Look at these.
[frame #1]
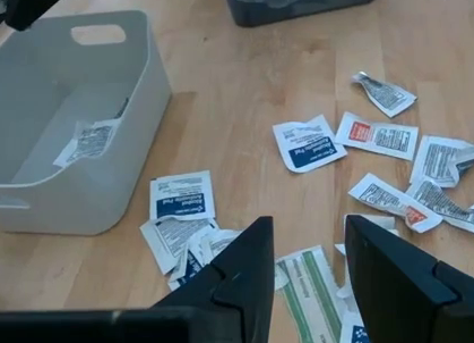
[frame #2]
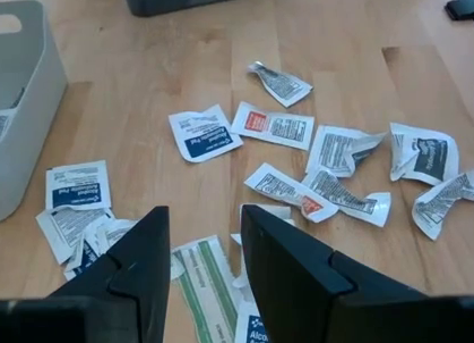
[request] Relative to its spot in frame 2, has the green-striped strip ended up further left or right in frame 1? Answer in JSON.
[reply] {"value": "right"}
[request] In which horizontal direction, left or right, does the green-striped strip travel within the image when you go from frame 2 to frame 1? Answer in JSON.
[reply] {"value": "right"}
